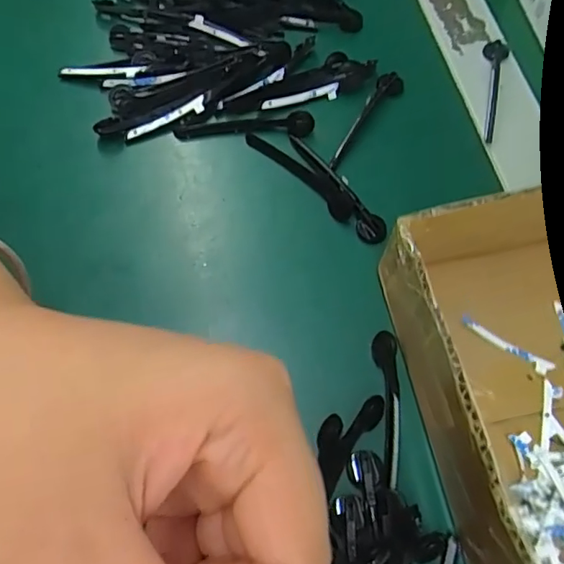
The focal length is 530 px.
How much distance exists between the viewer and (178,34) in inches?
11.78

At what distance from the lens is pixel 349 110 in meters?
0.288

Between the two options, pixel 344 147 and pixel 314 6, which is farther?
pixel 314 6

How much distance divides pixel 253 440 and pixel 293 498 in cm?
1.5

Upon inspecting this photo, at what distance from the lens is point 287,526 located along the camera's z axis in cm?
11.4

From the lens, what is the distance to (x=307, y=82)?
11.53 inches

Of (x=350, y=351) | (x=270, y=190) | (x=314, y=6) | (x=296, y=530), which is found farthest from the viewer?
(x=314, y=6)

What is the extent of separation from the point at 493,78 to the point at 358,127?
0.292 feet

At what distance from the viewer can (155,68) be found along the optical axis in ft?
0.962

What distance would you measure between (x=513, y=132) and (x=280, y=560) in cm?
26.5

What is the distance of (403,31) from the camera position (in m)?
0.315

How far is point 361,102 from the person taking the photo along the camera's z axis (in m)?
0.286

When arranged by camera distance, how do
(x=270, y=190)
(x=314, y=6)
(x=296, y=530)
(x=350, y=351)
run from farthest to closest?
1. (x=314, y=6)
2. (x=270, y=190)
3. (x=350, y=351)
4. (x=296, y=530)

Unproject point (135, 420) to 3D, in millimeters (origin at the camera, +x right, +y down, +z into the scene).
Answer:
(-31, 30, 113)

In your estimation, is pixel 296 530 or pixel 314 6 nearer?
pixel 296 530

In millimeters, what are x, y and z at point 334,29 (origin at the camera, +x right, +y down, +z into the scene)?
(31, -150, 313)

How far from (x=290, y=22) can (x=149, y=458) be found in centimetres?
27.7

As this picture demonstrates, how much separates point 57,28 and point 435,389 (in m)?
0.297

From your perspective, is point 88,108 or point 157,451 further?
point 88,108

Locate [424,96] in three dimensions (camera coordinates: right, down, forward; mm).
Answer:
(81, -105, 298)

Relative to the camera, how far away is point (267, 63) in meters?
0.298

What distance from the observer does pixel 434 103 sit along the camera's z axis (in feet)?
0.976

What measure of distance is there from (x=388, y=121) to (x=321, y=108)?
38mm
